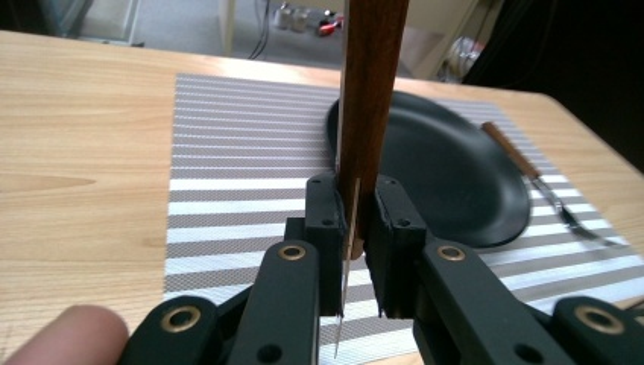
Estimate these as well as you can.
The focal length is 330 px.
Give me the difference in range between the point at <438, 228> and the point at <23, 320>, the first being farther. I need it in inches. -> 4.3
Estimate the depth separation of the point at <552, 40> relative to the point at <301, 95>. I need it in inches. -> 34.7
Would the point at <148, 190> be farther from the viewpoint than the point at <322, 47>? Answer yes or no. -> no
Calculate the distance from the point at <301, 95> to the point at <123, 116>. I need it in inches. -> 7.1
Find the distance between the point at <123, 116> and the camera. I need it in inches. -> 11.2
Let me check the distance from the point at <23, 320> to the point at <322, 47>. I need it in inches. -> 82.6
